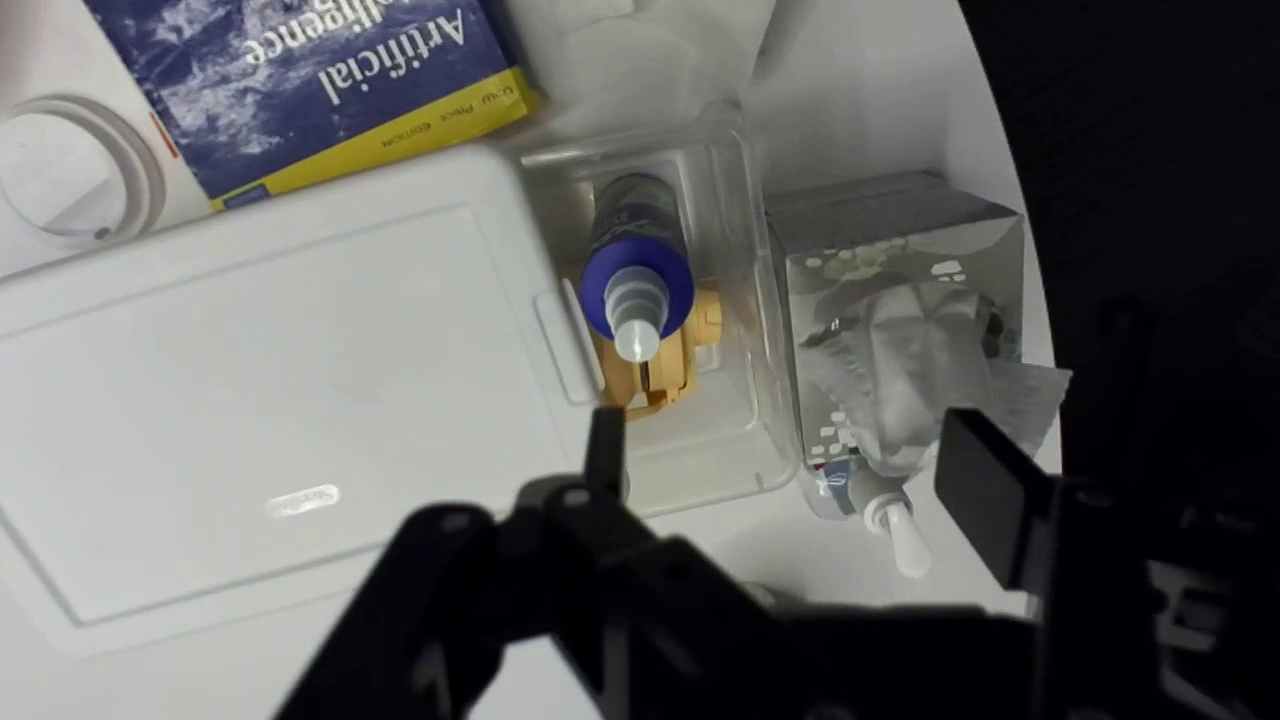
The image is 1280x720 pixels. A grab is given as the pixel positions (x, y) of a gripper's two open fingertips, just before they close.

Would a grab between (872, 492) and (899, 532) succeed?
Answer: No

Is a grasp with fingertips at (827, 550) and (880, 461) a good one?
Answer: No

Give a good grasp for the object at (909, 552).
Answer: [[853, 525], [921, 502]]

